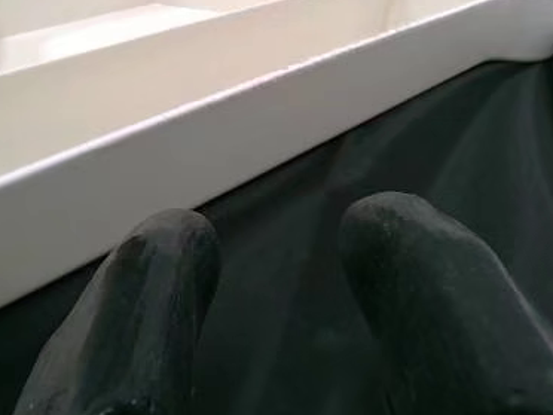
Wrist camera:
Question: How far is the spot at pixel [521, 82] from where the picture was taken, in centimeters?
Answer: The spot at pixel [521, 82] sits 25 centimeters from the camera.

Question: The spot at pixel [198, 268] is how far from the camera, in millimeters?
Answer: In camera coordinates, the spot at pixel [198, 268] has a depth of 80 millimeters.

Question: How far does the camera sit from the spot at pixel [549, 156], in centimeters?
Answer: Looking through the camera, the spot at pixel [549, 156] is about 20 centimeters away.

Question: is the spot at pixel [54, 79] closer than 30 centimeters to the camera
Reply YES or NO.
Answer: YES

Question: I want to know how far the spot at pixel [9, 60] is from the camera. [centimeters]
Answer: From the viewpoint of this photo, the spot at pixel [9, 60] is 21 centimeters away.

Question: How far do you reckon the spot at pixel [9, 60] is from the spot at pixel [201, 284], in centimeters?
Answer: The vector from the spot at pixel [9, 60] to the spot at pixel [201, 284] has a length of 17 centimeters.

